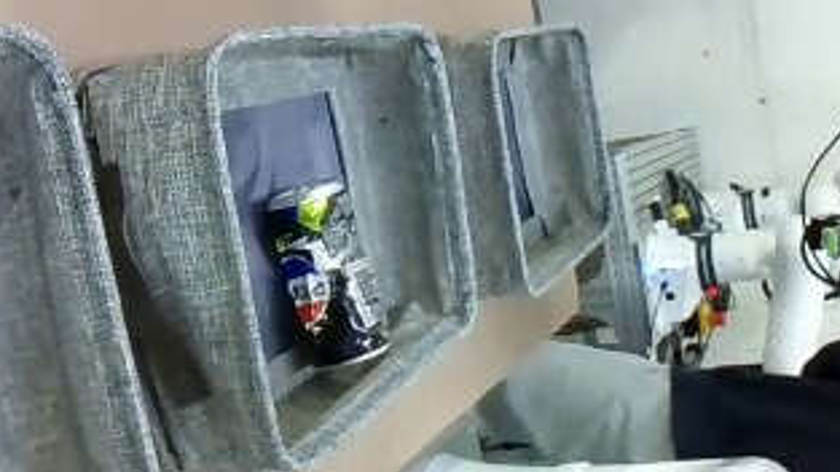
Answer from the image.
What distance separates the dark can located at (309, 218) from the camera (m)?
0.581 meters
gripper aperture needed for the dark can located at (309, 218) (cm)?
5.5 centimeters
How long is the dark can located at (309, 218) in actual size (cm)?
11.1 centimeters
